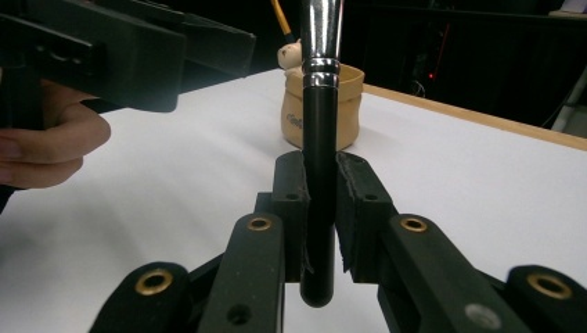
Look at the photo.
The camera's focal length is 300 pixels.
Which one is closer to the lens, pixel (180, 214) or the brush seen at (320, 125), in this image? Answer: The brush seen at (320, 125), it seems.
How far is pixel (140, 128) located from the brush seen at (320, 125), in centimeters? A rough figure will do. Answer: ~34 cm
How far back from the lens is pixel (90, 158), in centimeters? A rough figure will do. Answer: It's 31 cm away.
